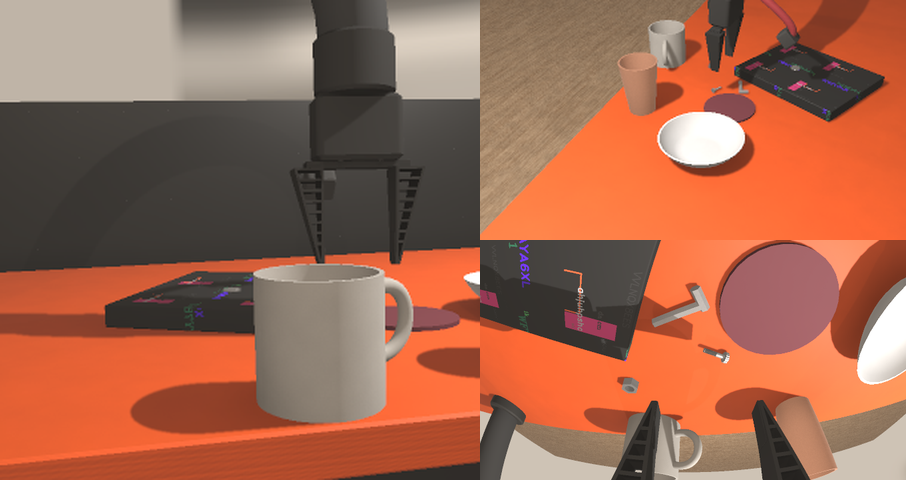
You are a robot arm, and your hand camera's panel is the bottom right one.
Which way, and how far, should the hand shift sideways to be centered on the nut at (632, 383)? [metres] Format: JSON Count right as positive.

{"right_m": -0.070}

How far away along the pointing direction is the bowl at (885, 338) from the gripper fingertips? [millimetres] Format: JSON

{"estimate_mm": 51}

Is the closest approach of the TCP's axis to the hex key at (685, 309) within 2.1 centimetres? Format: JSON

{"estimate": false}

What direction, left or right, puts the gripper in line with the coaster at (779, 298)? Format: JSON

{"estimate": "right"}

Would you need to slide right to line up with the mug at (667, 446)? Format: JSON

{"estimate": false}

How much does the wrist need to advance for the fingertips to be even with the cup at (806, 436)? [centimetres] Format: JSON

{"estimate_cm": 0.8}

